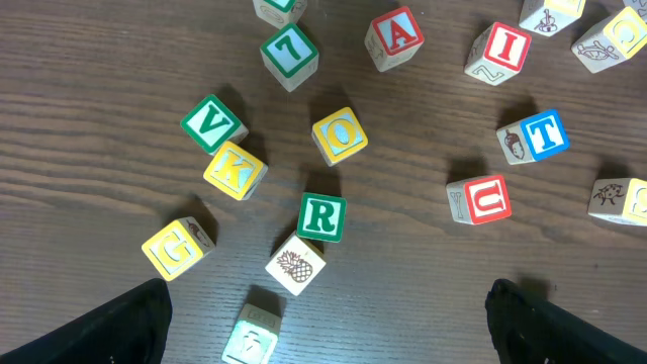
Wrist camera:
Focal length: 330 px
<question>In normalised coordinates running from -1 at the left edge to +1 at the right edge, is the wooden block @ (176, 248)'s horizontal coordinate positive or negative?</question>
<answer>negative</answer>
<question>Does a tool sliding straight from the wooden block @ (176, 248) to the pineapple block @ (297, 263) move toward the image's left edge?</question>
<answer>no</answer>
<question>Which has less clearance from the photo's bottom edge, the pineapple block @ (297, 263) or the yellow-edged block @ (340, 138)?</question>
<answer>the pineapple block</answer>
